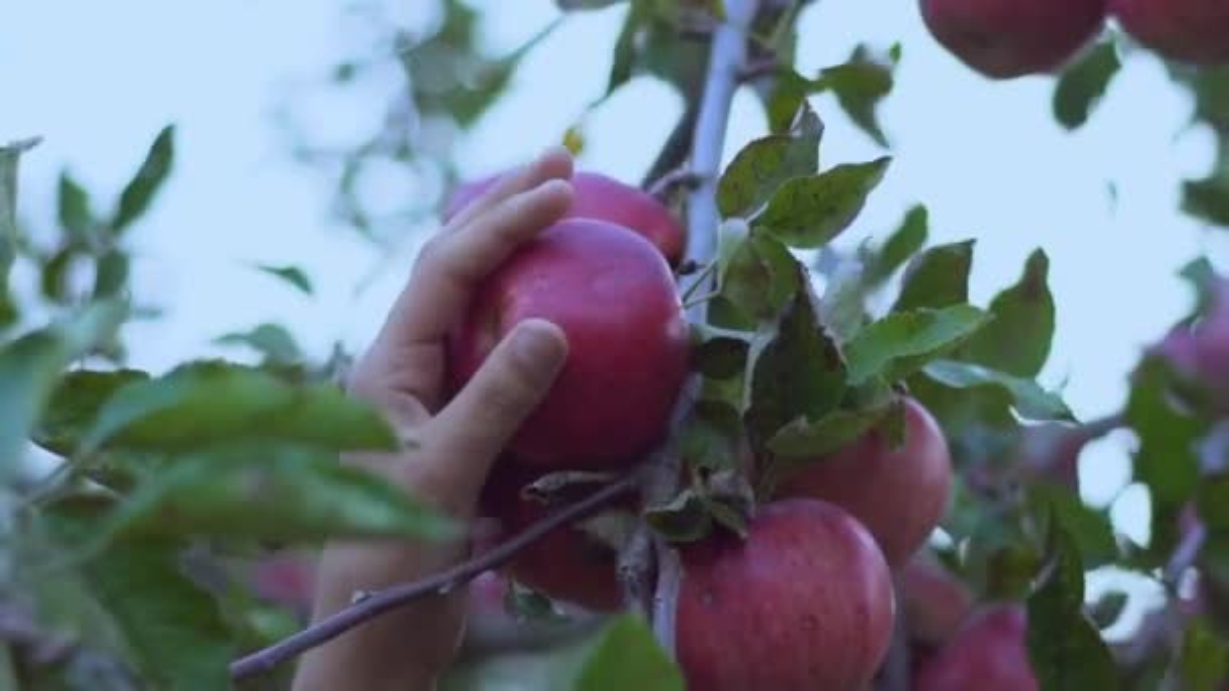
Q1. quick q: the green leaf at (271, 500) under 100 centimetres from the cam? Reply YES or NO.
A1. YES

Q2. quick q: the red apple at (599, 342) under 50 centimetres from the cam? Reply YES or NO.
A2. NO

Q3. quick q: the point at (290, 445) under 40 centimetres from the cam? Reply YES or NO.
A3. NO

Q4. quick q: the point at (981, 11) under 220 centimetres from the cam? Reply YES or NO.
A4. YES

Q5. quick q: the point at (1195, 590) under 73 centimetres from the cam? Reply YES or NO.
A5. NO

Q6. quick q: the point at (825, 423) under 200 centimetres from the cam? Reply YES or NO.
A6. YES

